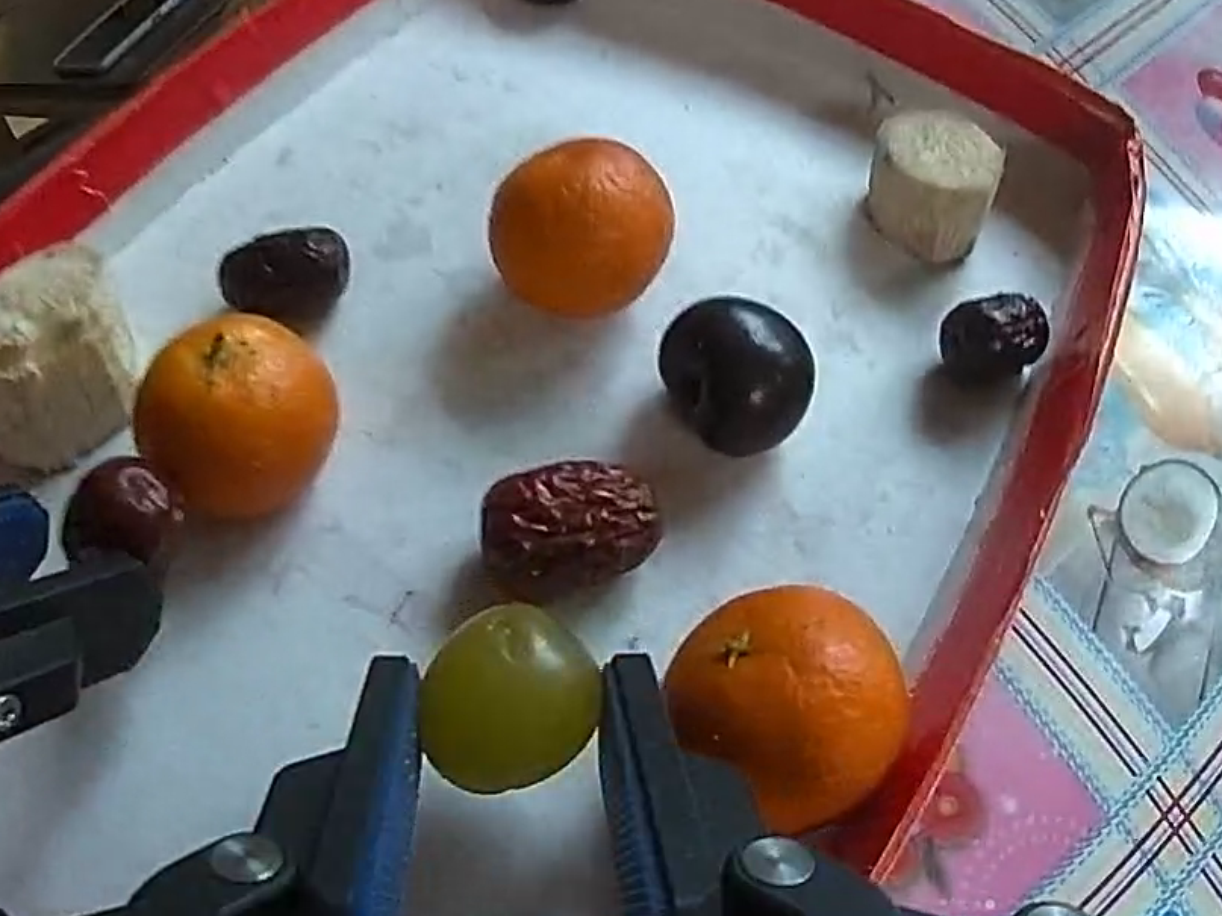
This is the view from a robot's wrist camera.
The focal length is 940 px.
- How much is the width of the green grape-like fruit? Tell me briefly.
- About 0.024m across.
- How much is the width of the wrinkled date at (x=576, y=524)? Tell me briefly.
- About 0.020m across.
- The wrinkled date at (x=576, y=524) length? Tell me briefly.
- Approximately 0.028m.
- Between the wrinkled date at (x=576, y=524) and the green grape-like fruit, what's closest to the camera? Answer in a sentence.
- The green grape-like fruit is the nearer one.
